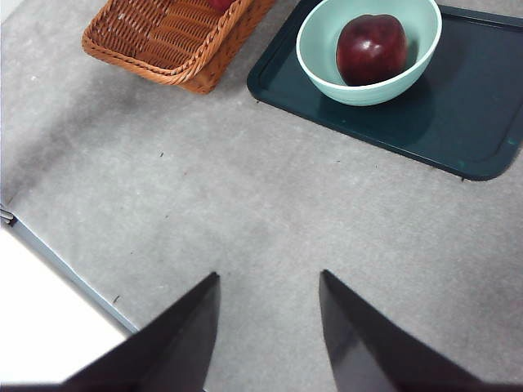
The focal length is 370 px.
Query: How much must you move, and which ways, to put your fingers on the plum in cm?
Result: right: 8.8 centimetres, up: 7.4 centimetres, forward: 23.4 centimetres
